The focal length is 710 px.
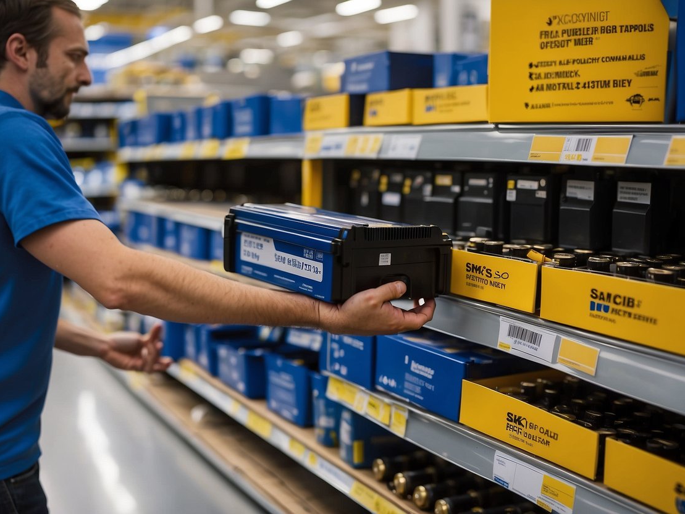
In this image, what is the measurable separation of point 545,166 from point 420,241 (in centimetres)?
57

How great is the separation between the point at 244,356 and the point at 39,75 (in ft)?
5.25

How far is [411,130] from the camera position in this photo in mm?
1886

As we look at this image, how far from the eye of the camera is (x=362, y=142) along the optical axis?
206 cm

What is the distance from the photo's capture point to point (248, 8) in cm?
1067

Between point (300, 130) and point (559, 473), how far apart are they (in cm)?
174

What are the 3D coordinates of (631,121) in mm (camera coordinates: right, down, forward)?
(547, -256, 1337)

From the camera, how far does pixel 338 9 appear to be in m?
10.8

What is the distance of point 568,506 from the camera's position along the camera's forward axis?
1385 millimetres

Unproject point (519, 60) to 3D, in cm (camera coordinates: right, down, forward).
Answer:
(38, -42, 153)

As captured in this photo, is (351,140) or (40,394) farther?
(351,140)

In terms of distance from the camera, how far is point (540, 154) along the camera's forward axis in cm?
146

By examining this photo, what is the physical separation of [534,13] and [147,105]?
419cm

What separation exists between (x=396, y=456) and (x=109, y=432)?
213 cm

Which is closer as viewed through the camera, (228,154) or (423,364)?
(423,364)

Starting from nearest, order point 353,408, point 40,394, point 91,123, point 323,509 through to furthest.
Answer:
point 40,394, point 353,408, point 323,509, point 91,123

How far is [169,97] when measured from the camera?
526 cm

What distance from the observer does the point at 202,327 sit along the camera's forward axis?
11.6ft

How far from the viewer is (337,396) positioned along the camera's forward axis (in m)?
2.19

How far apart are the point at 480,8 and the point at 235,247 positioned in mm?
8271

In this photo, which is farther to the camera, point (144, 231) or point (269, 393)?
point (144, 231)

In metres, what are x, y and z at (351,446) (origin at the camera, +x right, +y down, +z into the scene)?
(0.03, 0.59, 2.20)

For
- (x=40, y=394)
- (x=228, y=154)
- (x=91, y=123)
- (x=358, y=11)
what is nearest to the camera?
(x=40, y=394)
